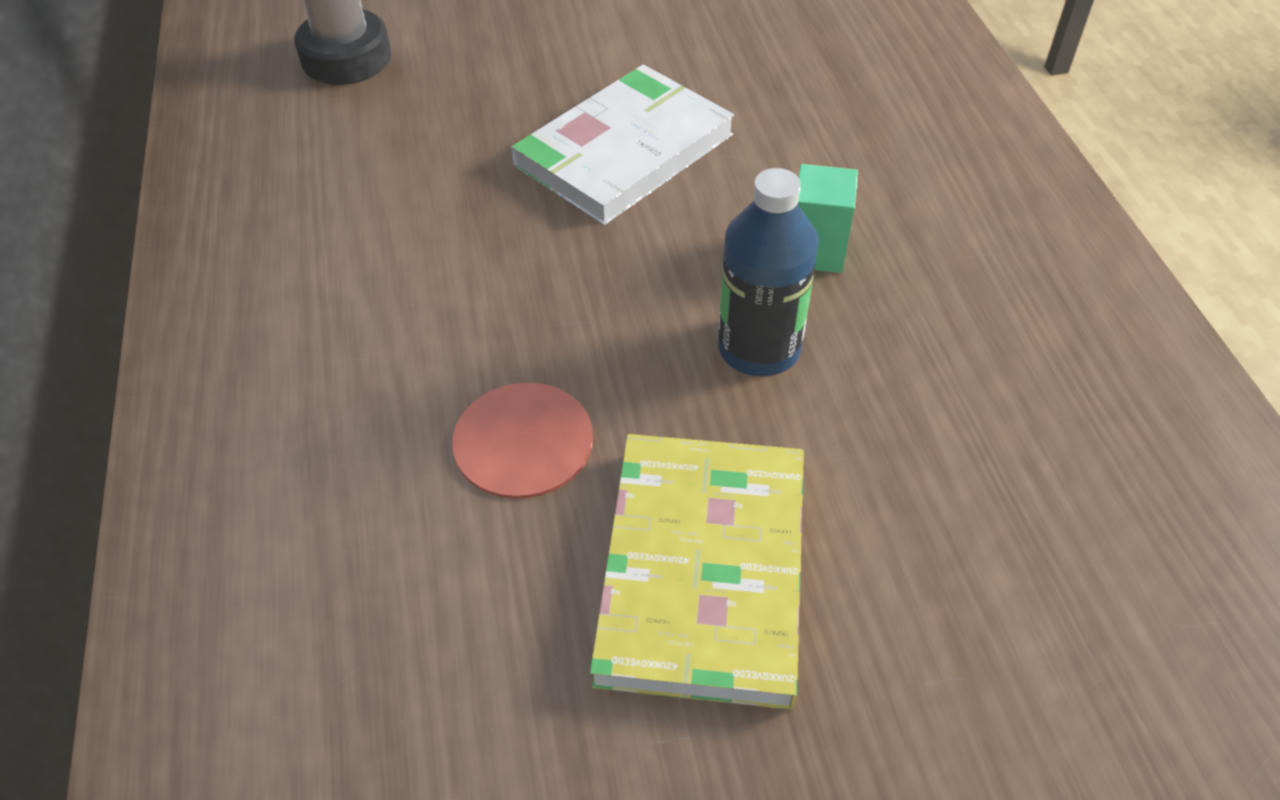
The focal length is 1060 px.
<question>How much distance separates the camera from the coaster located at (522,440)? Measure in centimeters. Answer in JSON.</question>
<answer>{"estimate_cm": 77.0}</answer>
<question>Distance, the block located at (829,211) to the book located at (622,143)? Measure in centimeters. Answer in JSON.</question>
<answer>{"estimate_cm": 22.1}</answer>
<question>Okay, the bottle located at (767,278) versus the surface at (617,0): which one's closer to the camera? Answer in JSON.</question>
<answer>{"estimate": "bottle located at (767,278)"}</answer>
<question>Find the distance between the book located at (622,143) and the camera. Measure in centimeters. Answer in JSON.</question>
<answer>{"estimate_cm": 95.2}</answer>
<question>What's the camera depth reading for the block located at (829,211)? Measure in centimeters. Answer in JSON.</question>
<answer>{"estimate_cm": 82.9}</answer>
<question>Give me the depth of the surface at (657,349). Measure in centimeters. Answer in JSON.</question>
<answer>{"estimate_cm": 82.8}</answer>
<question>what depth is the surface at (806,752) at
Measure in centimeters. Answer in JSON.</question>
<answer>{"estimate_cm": 62.9}</answer>
